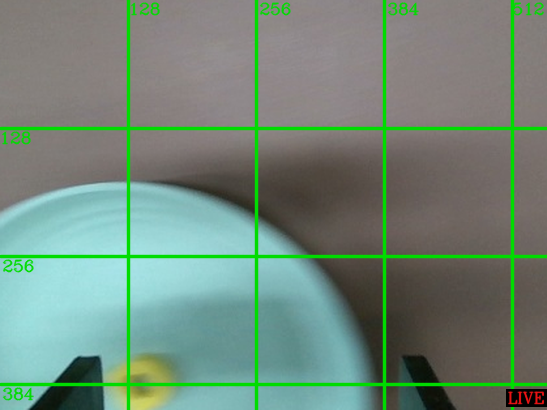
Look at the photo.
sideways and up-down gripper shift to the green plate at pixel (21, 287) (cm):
10.6 left; 0.8 up
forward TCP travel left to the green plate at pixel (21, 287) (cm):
5.8
